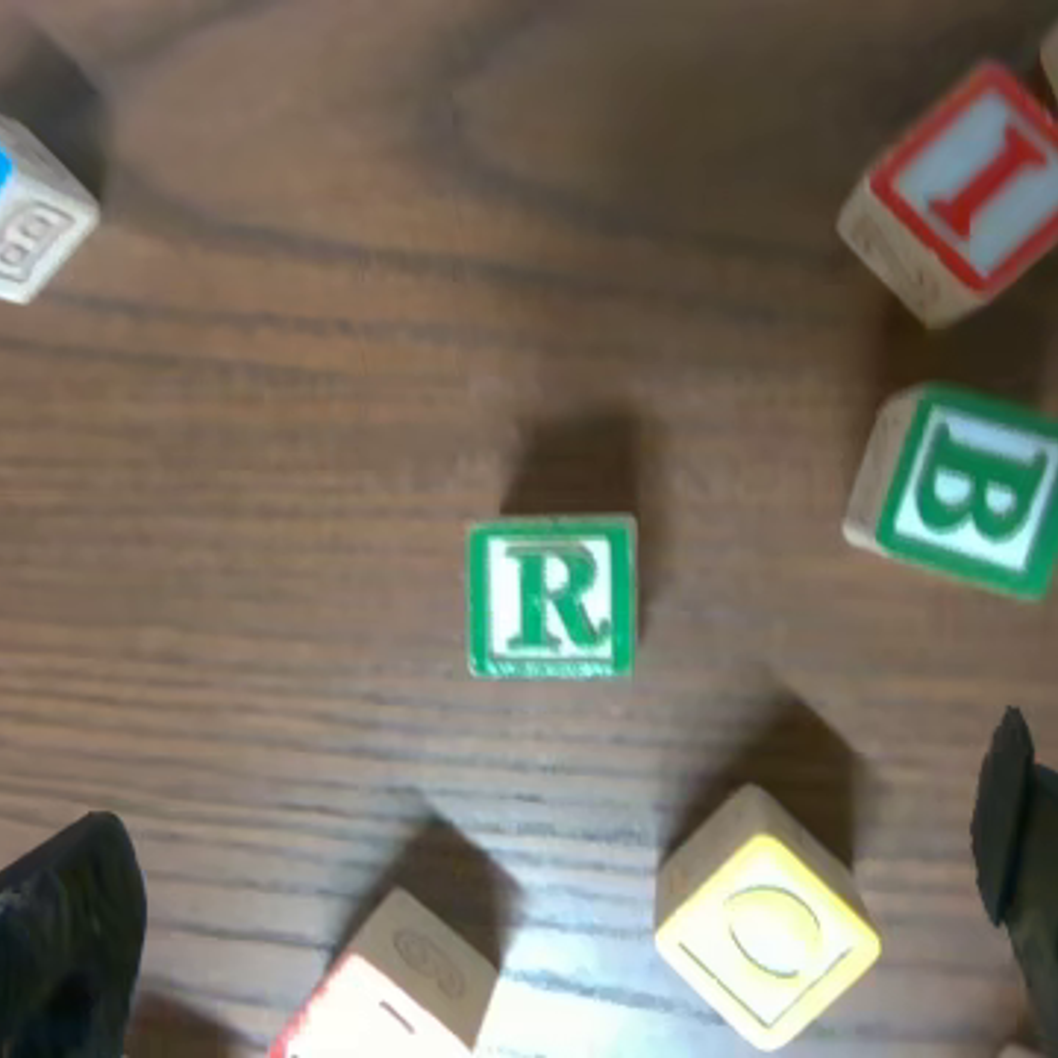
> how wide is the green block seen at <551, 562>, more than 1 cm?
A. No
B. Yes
B.
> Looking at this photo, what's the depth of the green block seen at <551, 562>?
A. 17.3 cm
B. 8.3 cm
A.
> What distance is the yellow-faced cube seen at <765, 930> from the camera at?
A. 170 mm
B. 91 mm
A.
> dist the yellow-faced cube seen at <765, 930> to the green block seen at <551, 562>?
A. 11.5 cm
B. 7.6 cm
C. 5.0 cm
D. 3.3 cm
B.
